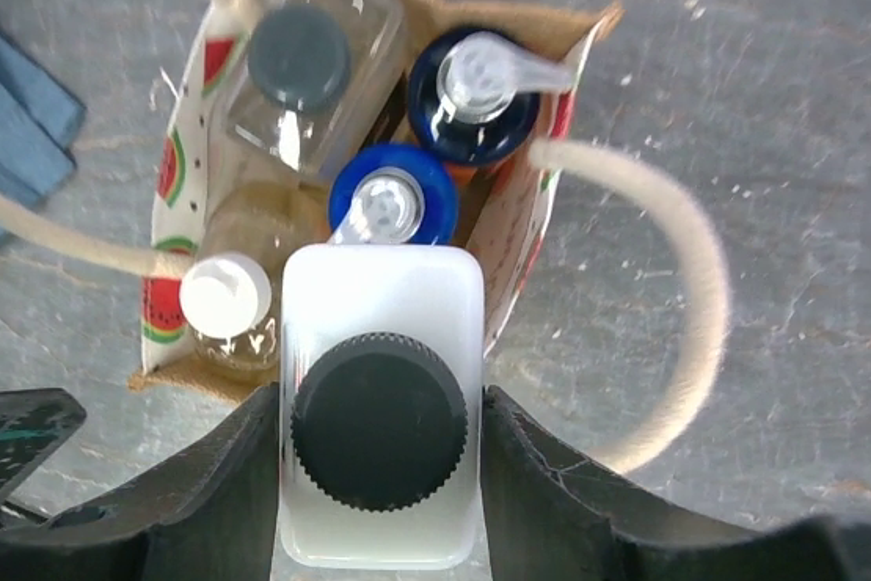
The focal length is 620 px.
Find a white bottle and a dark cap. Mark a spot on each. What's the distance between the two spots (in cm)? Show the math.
White bottle: at (380, 321), depth ≈ 13.5 cm
Dark cap: at (380, 426), depth ≈ 12.1 cm
Difference in the image plane ≈ 2.1 cm
Depth difference = 13.5 - 12.1 = 1.4 cm
Distance = √(difference in the image plane² + depth difference²) = √(2.1² + 1.4²) = 2.5 cm
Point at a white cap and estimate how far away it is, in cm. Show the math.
Location: (226, 288)
Edge pixels: (184, 315), (265, 274)
Span in pixels = √((265 - 184)² + (315 - 274)²) = 91 px
Physical span ≈ 3.3 cm
Depth = focal length × physical span / span in pixels = 620 × 3.3 / 91 = 22.5 cm
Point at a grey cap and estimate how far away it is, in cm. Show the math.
Location: (300, 54)
Edge pixels: (262, 20), (339, 96)
Span in pixels = √((339 - 262)² + (96 - 20)²) = 108 px
Physical span ≈ 3.7 cm
Depth = focal length × physical span / span in pixels = 620 × 3.7 / 108 = 21.2 cm
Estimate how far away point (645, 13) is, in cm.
35.6
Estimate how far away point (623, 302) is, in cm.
39.0
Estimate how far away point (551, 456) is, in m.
0.099
